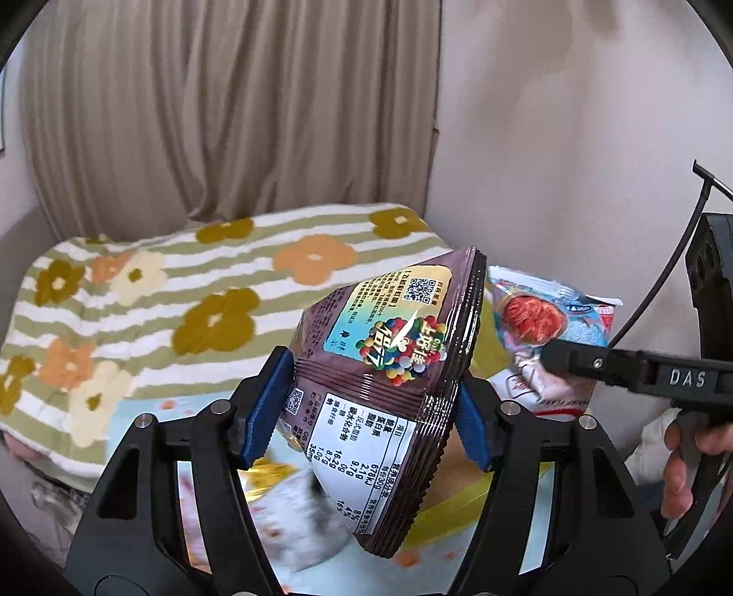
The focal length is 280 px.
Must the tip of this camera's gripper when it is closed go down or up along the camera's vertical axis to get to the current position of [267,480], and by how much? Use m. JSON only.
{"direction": "down", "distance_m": 0.174}

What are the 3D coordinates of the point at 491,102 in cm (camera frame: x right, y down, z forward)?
(47.1, -67.8, 83.9)

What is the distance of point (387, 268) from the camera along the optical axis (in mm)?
939

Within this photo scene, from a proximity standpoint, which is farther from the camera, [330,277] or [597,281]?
[330,277]

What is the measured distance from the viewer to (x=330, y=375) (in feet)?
0.318

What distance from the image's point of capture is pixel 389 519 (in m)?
0.071

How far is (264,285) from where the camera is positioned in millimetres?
855

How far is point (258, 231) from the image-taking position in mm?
1079

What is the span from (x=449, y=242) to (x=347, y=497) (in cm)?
133.7

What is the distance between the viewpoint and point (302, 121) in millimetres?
1100

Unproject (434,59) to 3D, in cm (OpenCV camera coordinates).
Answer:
(31.7, -104.4, 99.6)

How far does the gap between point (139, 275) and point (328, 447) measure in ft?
3.689

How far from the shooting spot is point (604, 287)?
0.575m

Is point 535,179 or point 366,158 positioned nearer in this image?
point 535,179

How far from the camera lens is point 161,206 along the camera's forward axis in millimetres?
1102

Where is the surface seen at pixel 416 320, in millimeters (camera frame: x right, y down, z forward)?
(17, 13, 94)

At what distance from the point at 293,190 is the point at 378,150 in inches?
18.60

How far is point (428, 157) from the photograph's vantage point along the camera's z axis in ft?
4.262

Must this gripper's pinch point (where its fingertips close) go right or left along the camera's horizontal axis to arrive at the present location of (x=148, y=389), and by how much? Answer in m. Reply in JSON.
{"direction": "left", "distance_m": 0.526}

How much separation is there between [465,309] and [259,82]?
1264 mm

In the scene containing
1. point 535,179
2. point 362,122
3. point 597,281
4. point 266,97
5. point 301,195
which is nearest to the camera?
point 597,281

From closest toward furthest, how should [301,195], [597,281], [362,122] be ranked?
[597,281] → [362,122] → [301,195]

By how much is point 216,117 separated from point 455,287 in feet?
4.162

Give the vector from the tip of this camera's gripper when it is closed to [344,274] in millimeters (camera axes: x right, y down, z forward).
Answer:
(-73, -57, 785)

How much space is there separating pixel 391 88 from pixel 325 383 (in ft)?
4.582

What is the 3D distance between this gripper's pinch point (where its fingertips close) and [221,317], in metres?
0.736

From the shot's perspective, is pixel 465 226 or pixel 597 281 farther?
pixel 465 226
